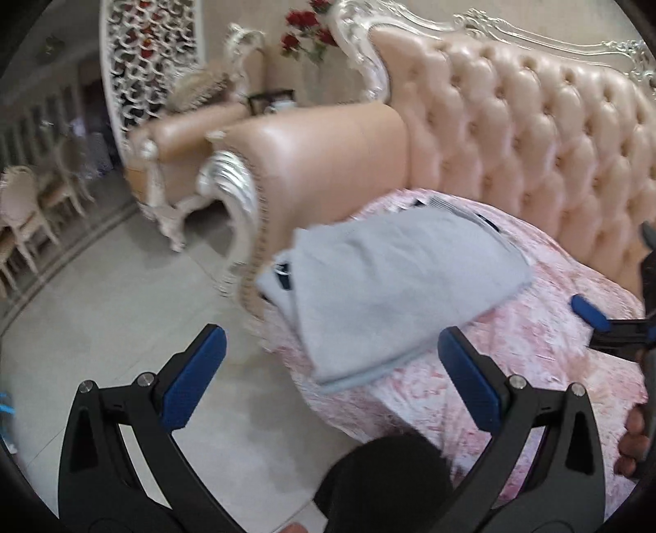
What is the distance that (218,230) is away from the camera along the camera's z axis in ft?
4.240

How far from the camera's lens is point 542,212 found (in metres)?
0.483

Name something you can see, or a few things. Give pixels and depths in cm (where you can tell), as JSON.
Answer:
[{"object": "tiled floor", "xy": [123, 312], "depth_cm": 86.4}, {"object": "padded armrest", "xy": [324, 160], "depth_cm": 44.9}, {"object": "white lattice screen", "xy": [152, 58]}, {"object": "folded light grey-blue garment", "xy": [394, 283], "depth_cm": 26.9}, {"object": "dark knee", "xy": [386, 484]}]

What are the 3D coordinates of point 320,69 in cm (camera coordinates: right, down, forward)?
(-4.0, -80.5, 85.5)

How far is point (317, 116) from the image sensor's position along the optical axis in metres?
0.455

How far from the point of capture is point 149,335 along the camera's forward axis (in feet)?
2.573

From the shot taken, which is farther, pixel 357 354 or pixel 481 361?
pixel 357 354

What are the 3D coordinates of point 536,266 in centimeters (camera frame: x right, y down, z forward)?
(36.2, 1.4, 33.3)

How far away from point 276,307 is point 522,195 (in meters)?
0.652

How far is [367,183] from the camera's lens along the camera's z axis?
546 millimetres

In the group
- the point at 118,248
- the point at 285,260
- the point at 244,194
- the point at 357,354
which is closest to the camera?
the point at 357,354

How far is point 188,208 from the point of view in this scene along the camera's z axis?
1139 millimetres

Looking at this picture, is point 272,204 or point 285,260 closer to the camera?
point 285,260

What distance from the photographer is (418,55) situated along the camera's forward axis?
0.518 metres

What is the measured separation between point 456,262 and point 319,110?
1.350 feet

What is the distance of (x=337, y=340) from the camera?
0.229 m

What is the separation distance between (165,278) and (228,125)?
2.620ft

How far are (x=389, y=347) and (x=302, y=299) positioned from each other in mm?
101
